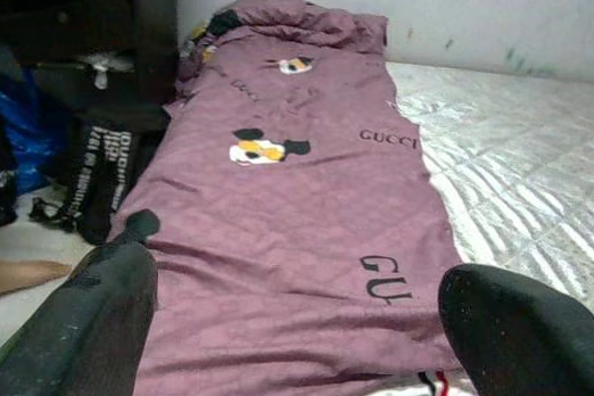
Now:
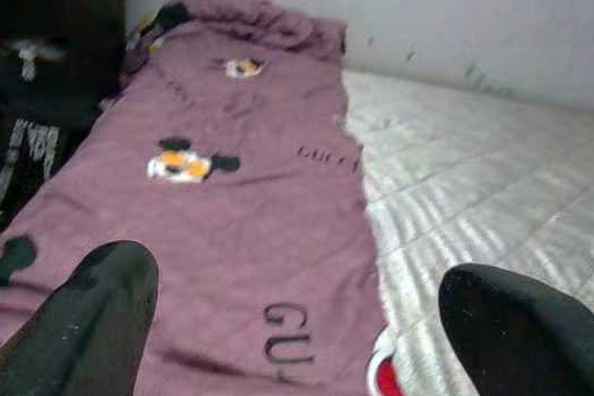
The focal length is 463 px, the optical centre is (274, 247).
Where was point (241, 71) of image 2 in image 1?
[294, 68]
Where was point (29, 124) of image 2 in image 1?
[103, 130]
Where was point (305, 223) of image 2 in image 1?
[379, 192]
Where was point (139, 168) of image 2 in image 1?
[223, 155]
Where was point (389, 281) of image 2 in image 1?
[461, 238]
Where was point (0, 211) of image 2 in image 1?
[79, 210]
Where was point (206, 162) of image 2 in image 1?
[279, 147]
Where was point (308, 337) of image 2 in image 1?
[403, 279]
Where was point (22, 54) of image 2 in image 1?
[96, 67]
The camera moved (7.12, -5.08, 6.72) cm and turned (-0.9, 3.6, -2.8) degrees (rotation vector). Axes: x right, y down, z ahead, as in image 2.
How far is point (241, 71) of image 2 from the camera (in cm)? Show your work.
Same point in image 1: (294, 68)
Lens distortion: small
Without the rotation = (294, 68) rotated by (0.9, -3.6, 2.8) degrees = (274, 60)
Shift in x = 274 - 241 = 33 px
Pixels from centre = 274 - 274 = 0 px
Depth = (focal length × move right - pixels from centre × move ahead) / shift = (463 × 7.12 - 0 × 6.72) / 33 = (3296.56 - 0) / 33 = 3296.56 / 33 = 99.9 cm
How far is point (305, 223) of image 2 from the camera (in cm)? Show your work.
Same point in image 1: (379, 192)
Lens distortion: small
Without the rotation = (379, 192) rotated by (0.9, -3.6, 2.8) degrees = (352, 190)
Shift in x = 352 - 305 = 47 px
Pixels from centre = 352 - 274 = 78 px
Depth = (focal length × move right - pixels from centre × move ahead) / shift = (463 × 7.12 - 78 × 6.72) / 47 = (3296.56 - 524.16) / 47 = 2772.4 / 47 = 59.0 cm
